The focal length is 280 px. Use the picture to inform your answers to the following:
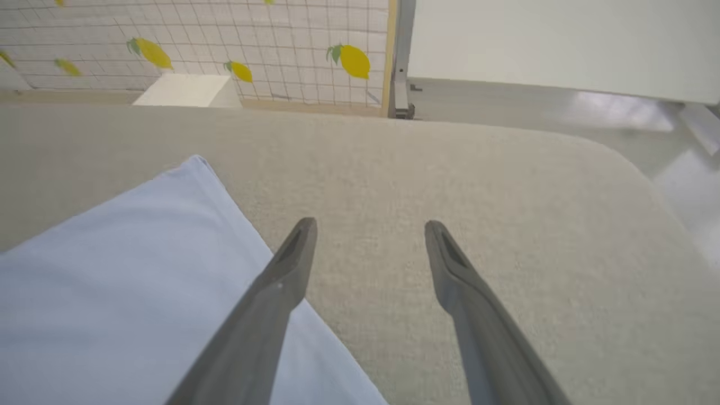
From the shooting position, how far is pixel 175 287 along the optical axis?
0.20 metres

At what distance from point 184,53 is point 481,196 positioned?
913 mm

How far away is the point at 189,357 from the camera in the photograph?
16.9cm

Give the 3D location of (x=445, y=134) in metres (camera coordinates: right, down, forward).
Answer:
(0.099, -0.080, 0.323)

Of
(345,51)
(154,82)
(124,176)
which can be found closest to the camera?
(124,176)

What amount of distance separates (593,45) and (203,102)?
3.796 feet

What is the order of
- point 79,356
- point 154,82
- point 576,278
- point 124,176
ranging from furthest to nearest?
point 154,82 → point 124,176 → point 576,278 → point 79,356

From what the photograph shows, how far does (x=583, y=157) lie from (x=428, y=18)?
70.4cm

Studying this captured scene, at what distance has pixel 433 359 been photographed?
0.17m

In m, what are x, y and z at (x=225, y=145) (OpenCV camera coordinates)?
(-0.146, -0.062, 0.297)

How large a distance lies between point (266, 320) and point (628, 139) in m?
1.26

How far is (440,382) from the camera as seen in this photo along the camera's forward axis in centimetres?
16.6

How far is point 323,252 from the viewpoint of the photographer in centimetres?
21.6

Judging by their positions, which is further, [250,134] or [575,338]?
[250,134]

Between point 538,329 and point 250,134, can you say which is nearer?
point 538,329

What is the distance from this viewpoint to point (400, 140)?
0.31 metres

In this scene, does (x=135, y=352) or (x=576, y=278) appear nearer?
(x=135, y=352)

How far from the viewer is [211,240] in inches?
8.66

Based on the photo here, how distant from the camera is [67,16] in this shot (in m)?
0.70

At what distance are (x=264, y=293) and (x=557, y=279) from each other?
22.9 cm

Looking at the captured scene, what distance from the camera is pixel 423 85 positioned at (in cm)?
101.0

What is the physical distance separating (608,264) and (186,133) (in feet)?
1.43

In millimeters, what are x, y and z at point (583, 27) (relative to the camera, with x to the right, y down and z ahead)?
(651, -517, 780)
